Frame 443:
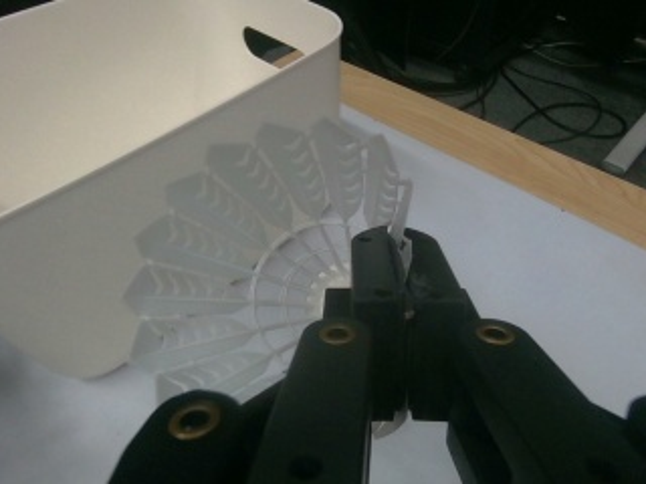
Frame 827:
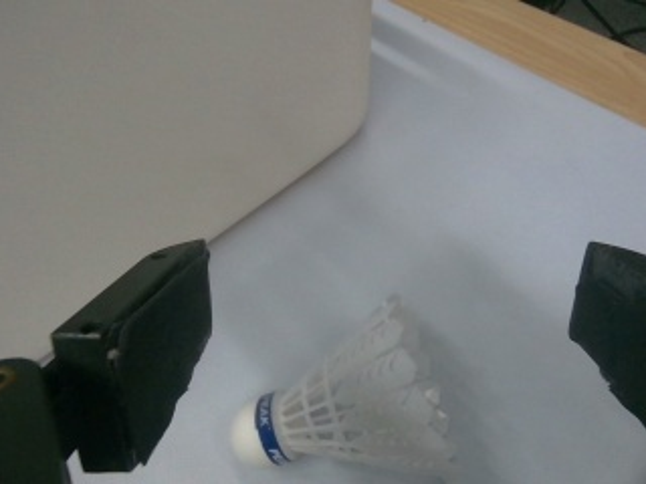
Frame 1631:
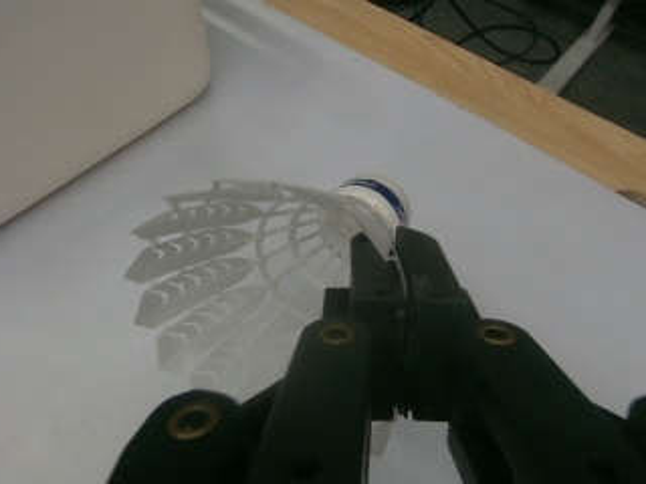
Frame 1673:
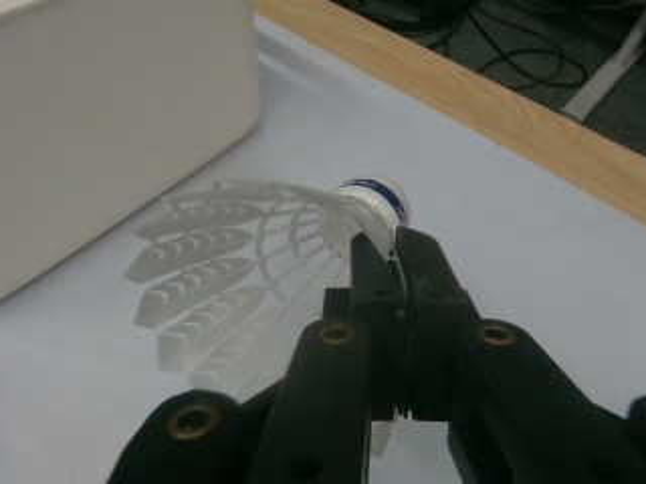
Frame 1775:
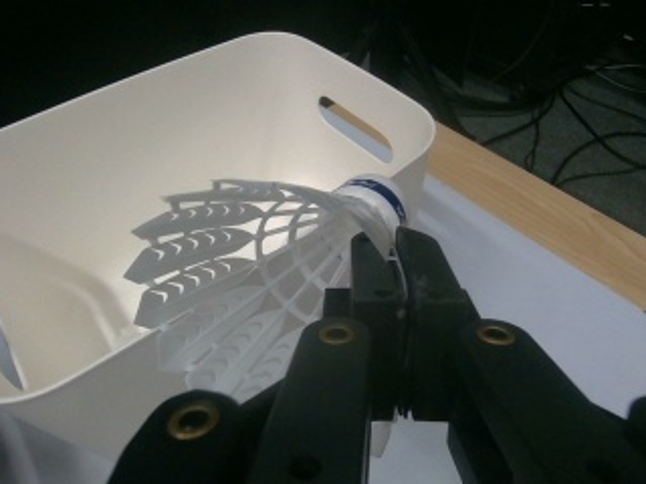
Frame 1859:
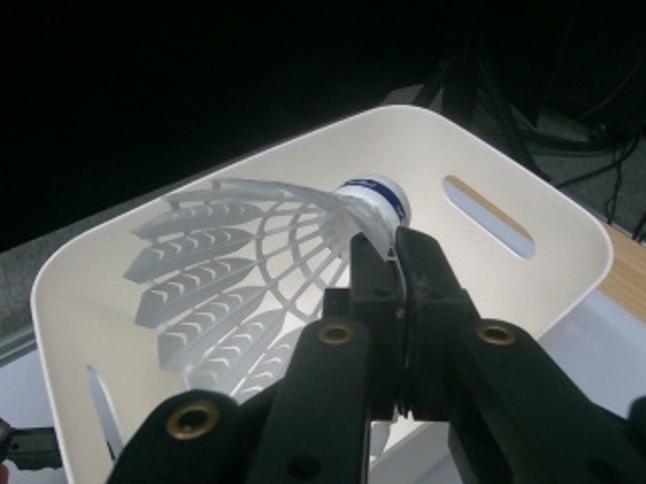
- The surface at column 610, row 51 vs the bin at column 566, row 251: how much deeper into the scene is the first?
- 92cm
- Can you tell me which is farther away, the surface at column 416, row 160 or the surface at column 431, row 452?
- The surface at column 416, row 160
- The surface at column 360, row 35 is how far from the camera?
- 134cm
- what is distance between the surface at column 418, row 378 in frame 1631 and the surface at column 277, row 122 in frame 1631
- 27cm
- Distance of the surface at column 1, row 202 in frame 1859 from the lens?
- 112cm
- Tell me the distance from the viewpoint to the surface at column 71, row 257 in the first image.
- 21cm
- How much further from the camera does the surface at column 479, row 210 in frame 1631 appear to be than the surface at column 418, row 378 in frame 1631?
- 21cm
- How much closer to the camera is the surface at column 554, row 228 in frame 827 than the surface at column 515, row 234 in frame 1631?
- 6cm
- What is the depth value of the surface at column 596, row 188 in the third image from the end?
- 35cm
